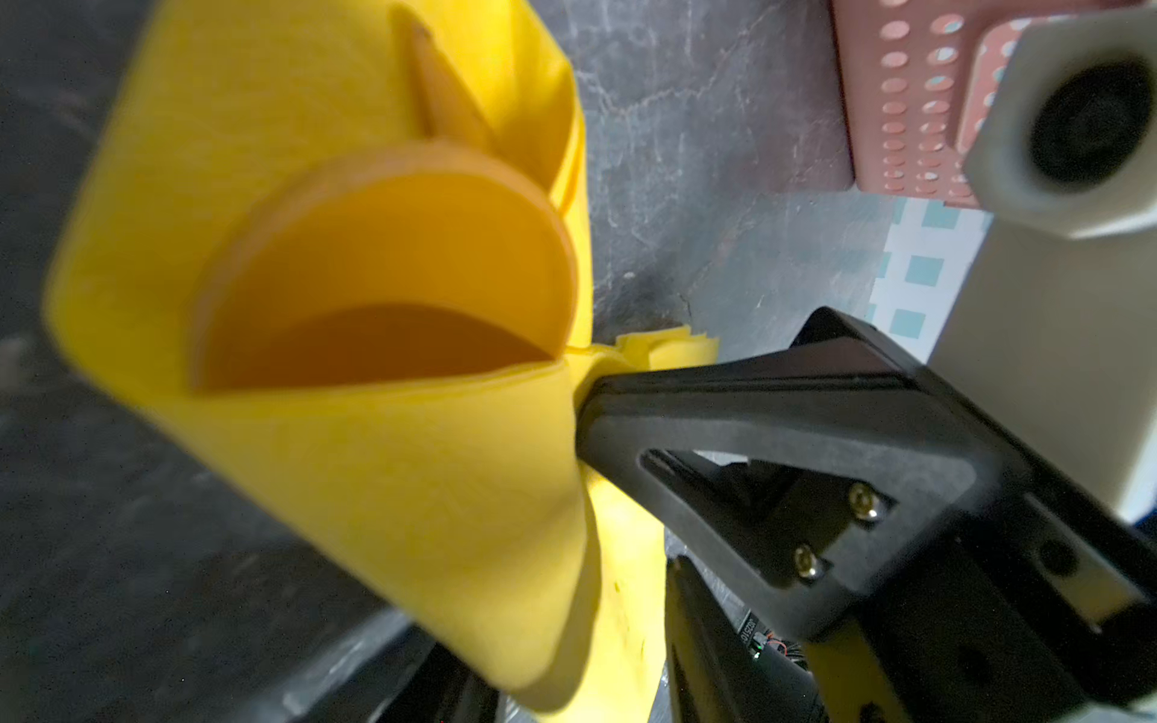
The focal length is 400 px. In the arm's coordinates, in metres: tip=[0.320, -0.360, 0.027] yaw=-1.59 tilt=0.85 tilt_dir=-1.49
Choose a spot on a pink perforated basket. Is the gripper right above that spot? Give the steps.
Pink perforated basket: at (925, 53)
Spot straight below the gripper: (534, 543)
Error right in the picture ≈ 0.173 m
Error up in the picture ≈ 0.122 m
Picture right, in the arm's axes = (cos(yaw), sin(yaw)) = (cos(-1.59), sin(-1.59)) = (-0.019, -1.000)
Picture up, in the arm's axes = (-sin(yaw), cos(yaw)) = (1.000, -0.019)
Move = error right × picture right + error up × picture up = 0.173 × (-0.019, -1.000) + 0.122 × (1.000, -0.019) = (0.119, -0.175) m
Goal = tip + move = (0.320, -0.360) + (0.119, -0.175) = (0.439, -0.535) m
Length of the move = √(0.119² + (-0.175)²) = 0.212 m
Lined up (within 0.02 m)? 0.212 ≥ 0.02, so no
